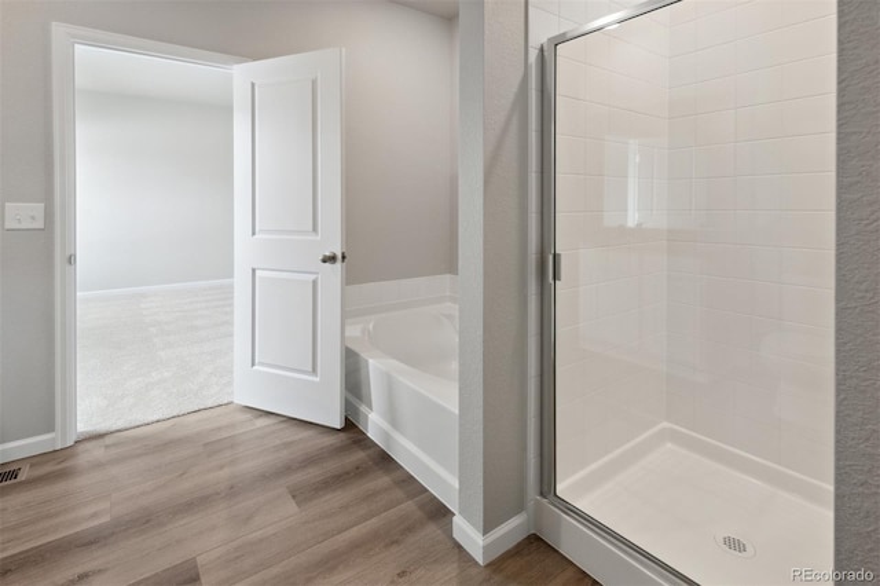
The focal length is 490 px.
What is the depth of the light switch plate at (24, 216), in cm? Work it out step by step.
Edges: (4, 216), (44, 216)
True size ~ 18.3 cm
Size in pixels = 44 - 4 = 40 px
Distance = focal length * true size / size in pixels = 490 * 18.3 / 40 = 224.2 cm
